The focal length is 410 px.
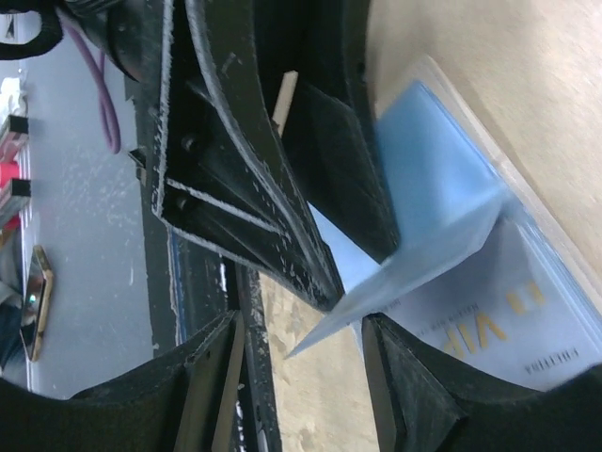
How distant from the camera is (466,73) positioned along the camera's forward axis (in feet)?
0.561

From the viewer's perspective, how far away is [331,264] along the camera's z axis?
0.150m

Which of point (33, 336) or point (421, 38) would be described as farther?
point (33, 336)

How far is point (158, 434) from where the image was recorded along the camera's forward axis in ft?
0.204

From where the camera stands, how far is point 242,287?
0.281 m

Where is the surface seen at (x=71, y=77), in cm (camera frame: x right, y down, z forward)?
(-29.8, -19.2, 53.2)

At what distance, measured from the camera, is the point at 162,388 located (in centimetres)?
7.4

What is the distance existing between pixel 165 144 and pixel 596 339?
0.159 metres

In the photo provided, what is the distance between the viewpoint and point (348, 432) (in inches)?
8.36

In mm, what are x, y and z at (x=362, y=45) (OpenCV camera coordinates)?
(26, -75, 171)

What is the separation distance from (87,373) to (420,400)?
1.644 ft

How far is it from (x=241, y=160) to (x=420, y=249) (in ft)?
0.273

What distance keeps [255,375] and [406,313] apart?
0.447 ft

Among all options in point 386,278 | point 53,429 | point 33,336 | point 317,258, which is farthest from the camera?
point 33,336

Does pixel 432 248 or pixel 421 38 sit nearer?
pixel 432 248

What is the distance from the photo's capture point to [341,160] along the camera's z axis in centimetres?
17.9

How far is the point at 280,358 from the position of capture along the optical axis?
0.250m
